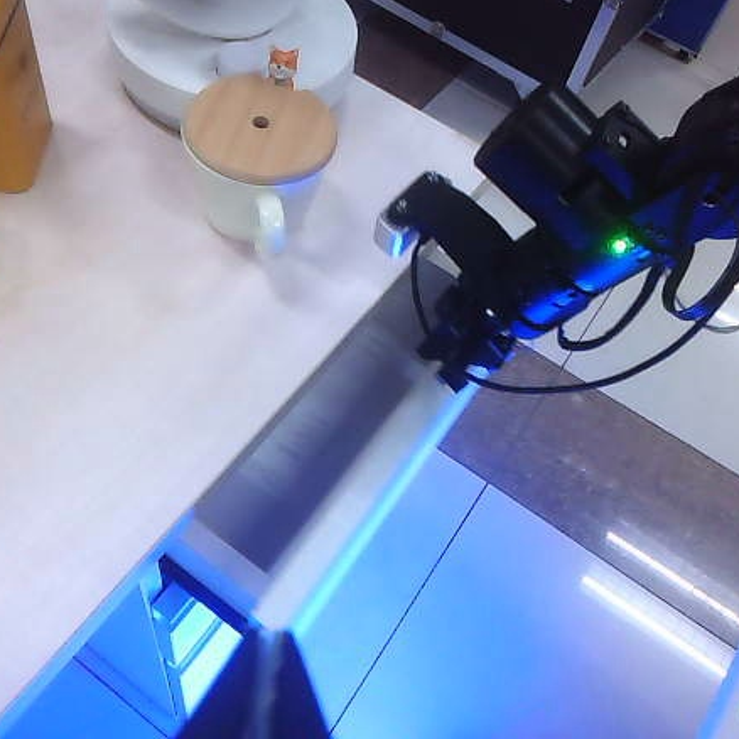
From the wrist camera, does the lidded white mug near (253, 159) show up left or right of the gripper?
For the lidded white mug near (253, 159), it's left.
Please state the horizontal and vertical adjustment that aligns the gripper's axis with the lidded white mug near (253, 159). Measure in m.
Move 0.053 m left and 0.062 m down.
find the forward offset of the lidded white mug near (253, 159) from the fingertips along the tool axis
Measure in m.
0.428 m or so.
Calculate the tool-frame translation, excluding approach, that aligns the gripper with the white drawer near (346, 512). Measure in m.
The gripper should go 0.008 m right and 0.255 m down.
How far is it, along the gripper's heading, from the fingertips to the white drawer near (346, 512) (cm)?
The white drawer near (346, 512) is 30.8 cm ahead.
